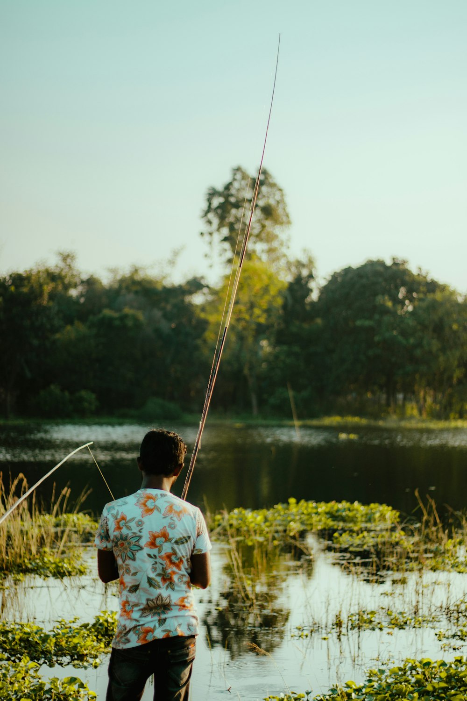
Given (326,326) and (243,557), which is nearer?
(243,557)

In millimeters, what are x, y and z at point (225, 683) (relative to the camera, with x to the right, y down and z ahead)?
(-52, 2229, 4898)

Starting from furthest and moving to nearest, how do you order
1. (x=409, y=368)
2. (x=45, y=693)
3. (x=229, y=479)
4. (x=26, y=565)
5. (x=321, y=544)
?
(x=409, y=368) > (x=229, y=479) > (x=321, y=544) > (x=26, y=565) > (x=45, y=693)

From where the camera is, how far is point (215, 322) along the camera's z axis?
44.5 m

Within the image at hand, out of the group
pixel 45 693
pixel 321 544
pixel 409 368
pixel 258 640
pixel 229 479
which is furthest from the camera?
pixel 409 368

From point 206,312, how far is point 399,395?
44.3ft

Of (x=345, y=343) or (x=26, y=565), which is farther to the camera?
(x=345, y=343)

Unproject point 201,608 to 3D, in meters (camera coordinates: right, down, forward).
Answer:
(-0.29, 2.38, 6.76)

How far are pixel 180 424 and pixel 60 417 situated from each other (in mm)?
6805

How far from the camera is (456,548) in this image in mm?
8727

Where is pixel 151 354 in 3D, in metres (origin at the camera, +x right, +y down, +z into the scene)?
(-5.23, 0.25, 46.50)

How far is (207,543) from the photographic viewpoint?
2676 mm

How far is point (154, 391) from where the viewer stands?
151 ft

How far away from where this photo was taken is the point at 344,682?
482cm

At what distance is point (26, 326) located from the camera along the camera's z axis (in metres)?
40.2

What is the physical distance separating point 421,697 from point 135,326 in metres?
42.3

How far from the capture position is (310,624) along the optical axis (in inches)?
241

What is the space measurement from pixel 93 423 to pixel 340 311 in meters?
15.6

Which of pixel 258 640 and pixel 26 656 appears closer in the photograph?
pixel 26 656

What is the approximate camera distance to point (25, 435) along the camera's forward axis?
2872cm

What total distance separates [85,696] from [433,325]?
38243 mm

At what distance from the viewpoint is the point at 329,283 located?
44.7 m

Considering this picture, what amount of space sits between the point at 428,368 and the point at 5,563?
34.7 m
